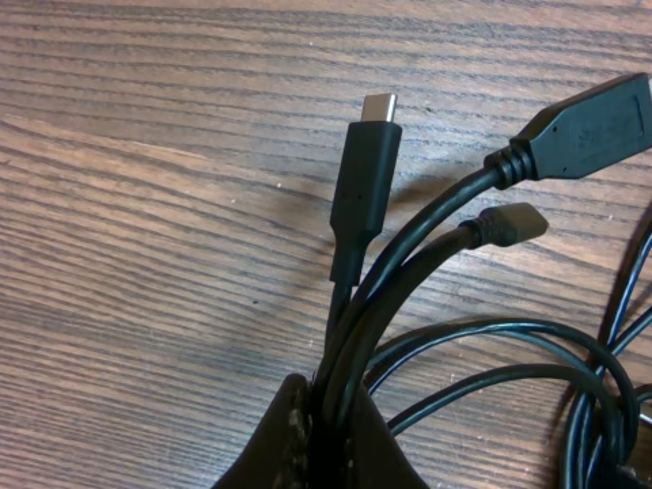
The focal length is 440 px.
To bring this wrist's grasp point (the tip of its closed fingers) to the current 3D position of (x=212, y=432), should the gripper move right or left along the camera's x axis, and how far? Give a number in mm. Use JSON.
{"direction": "left", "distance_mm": 47}

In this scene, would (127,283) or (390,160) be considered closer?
(390,160)

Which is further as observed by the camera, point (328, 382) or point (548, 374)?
point (548, 374)

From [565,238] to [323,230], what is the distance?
99 millimetres

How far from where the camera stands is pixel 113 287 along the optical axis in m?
0.179

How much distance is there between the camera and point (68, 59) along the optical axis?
0.179 m

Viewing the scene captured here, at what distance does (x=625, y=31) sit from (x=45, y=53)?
236 mm

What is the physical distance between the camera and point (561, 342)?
177mm

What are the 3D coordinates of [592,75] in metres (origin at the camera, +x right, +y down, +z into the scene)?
(0.109, -0.069, 0.177)

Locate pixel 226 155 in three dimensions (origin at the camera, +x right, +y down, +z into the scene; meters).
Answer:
(-0.040, -0.036, 0.178)

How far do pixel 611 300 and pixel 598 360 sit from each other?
0.083 feet

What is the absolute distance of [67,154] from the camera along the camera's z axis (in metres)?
0.179

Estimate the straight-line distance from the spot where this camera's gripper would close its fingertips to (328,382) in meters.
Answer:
0.009

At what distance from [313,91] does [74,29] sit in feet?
0.329

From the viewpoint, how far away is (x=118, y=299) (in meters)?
0.179

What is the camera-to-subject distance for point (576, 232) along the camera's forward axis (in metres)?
0.177

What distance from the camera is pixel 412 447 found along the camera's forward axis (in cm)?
17.8

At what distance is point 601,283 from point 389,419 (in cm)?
10.3

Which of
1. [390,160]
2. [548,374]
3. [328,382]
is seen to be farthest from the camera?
[548,374]

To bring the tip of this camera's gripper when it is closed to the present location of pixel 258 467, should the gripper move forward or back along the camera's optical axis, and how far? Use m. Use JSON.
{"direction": "back", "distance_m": 0.037}

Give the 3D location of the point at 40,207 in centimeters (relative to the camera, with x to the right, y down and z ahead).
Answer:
(-11.6, -1.5, 17.9)

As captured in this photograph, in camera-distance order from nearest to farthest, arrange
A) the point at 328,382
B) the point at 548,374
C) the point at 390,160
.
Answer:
the point at 328,382, the point at 390,160, the point at 548,374

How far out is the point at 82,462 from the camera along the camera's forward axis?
0.180 metres

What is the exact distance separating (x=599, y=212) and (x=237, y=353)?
158mm

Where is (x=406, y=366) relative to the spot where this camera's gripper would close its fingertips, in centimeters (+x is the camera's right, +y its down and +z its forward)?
(3.2, 1.5, 8.3)

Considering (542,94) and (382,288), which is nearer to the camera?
(382,288)

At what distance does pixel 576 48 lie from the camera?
0.177 m
